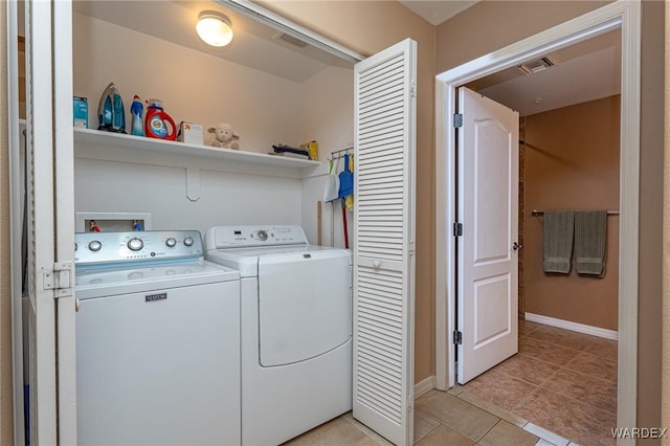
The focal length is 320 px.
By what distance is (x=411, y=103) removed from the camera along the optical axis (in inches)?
65.1

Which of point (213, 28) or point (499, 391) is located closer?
point (213, 28)

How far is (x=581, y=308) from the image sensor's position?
11.1 feet

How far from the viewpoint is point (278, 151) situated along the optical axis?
2.50 m

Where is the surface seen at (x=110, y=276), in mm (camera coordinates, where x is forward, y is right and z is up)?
(1372, -965, -232)

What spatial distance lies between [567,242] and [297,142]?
3025 millimetres

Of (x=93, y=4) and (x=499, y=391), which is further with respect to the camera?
(x=499, y=391)

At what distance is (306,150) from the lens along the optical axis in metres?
2.61

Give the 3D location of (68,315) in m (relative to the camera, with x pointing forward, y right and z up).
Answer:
(0.84, -0.70, -0.25)

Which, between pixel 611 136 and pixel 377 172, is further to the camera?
pixel 611 136

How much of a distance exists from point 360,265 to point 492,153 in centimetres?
148

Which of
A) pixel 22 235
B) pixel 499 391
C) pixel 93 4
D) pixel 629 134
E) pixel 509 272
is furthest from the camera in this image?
pixel 509 272

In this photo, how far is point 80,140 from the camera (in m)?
1.82

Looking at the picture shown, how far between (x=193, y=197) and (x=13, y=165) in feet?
4.23

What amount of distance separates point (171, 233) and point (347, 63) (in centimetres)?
172

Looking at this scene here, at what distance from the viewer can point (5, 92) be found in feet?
3.10

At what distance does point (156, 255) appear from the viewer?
1.79 meters

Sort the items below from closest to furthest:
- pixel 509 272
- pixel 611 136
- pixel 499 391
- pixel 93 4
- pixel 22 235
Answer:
pixel 22 235, pixel 93 4, pixel 499 391, pixel 509 272, pixel 611 136

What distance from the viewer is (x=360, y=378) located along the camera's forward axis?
1901mm

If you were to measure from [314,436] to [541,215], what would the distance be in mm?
3416

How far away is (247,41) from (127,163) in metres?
1.17

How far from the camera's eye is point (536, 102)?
3291 millimetres

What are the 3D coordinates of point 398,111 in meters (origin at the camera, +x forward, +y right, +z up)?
(1.68, 0.33, 0.59)
